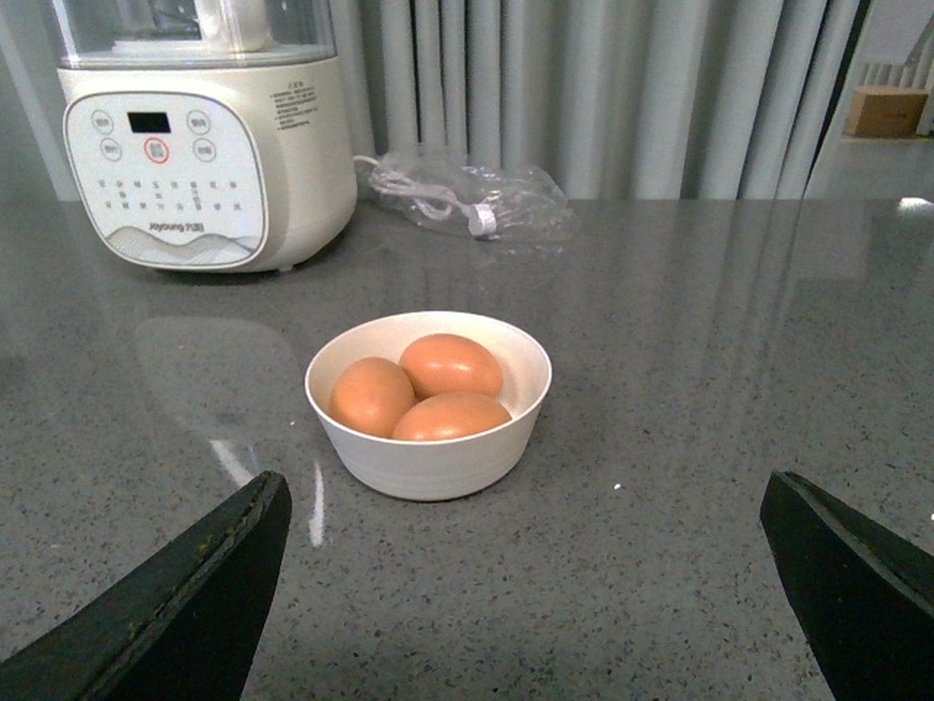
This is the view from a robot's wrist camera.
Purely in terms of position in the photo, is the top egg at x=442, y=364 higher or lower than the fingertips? Higher
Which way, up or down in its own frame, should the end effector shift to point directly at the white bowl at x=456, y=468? Down
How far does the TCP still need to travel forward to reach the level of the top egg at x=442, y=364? 18.1 cm
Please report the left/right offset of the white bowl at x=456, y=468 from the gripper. Left 1.4 cm
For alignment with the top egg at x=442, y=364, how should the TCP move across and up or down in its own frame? Left 2.2 cm and down 8.3 cm
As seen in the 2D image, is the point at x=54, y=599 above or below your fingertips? Below
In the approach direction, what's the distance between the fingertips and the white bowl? 11.6 cm
